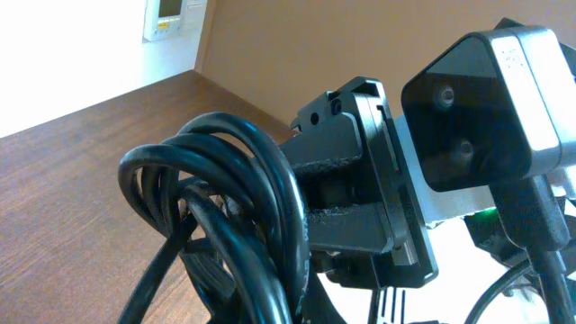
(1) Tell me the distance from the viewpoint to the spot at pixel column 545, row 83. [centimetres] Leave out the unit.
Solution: 7.9
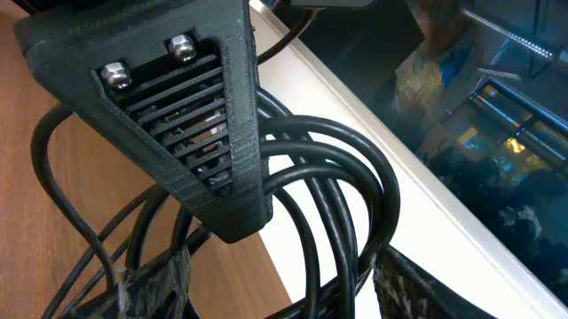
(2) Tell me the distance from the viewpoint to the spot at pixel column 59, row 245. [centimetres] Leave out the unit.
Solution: 40.0
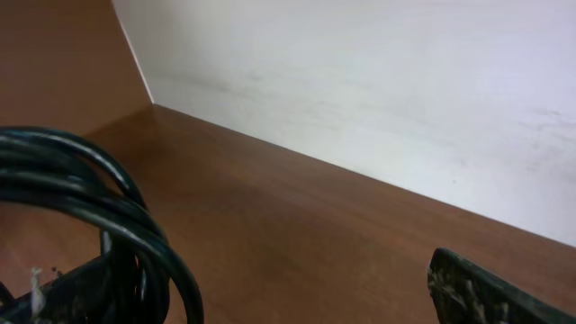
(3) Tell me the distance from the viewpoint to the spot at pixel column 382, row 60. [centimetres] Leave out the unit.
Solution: 48.0
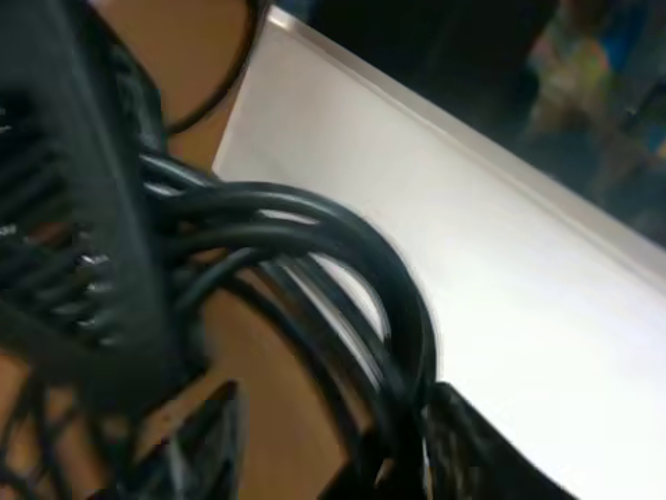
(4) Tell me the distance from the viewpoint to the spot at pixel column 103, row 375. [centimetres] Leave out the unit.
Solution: 8.6
